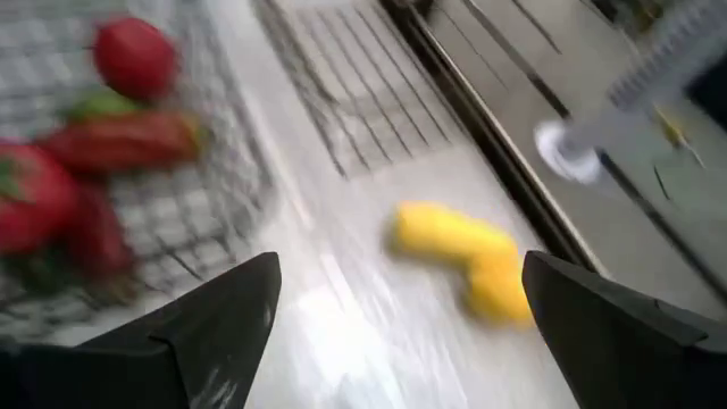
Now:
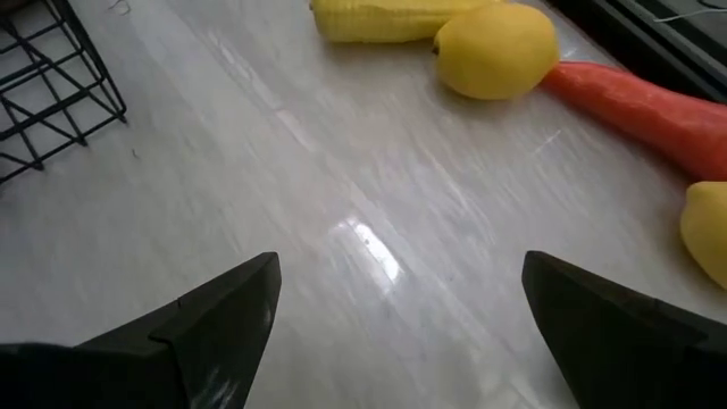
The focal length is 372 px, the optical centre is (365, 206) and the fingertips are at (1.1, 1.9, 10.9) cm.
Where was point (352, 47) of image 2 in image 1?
[404, 251]
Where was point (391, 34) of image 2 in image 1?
[435, 258]
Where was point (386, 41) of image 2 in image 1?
[430, 259]
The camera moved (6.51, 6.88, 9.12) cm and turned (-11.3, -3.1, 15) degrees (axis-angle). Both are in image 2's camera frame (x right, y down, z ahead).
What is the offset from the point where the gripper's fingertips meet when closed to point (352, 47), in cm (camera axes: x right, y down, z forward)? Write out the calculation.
In image 1: (404, 251)
Lens distortion: small
Corrected for the turn = (404, 251) rotated by (11.3, 3.1, -15) degrees = (425, 164)
Disparity in y = 164 - 47 = 117 px
Pixels from centre = 164 - 206 = -42 px
Depth = (focal length * move down - pixels from centre * move ahead) / disparity = (372 * 6.88 - (-42) * 9.12) / 117 = (2559.36 - (-383.04)) / 117 = 2942.4 / 117 = 25.1 cm
Right of the camera = (x - centre x) * depth / focal length = (352 - 365) * 25.1 / 372 = -0.9 cm
Down from the camera = (y - centre y) * depth / focal length = (47 - 206) * 25.1 / 372 = -10.7 cm
From the fingertips = (right, down, depth) - fingertips = (-0.9, -10.7, 25.1) - (1.1, 1.9, 10.9) = (-2.0, -12.6, 14.2) cm
Is that point where the fingertips would close? no
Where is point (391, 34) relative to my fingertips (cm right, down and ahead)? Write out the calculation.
In image 1: (435, 258)
Lens distortion: small
Corrected for the turn = (435, 258) rotated by (11.3, 3.1, -15) degrees = (457, 163)
Disparity in y = 163 - 34 = 129 px
Pixels from centre = 163 - 206 = -43 px
Depth = (focal length * move down - pixels from centre * move ahead) / disparity = (372 * 6.88 - (-43) * 9.12) / 129 = (2559.36 - (-392.16)) / 129 = 2951.52 / 129 = 22.9 cm
Right of the camera = (x - centre x) * depth / focal length = (391 - 365) * 22.9 / 372 = 1.6 cm
Down from the camera = (y - centre y) * depth / focal length = (34 - 206) * 22.9 / 372 = -10.6 cm
From the fingertips = (right, down, depth) - fingertips = (1.6, -10.6, 22.9) - (1.1, 1.9, 10.9) = (0.5, -12.5, 12.0) cm
Is that point where the fingertips would close? no
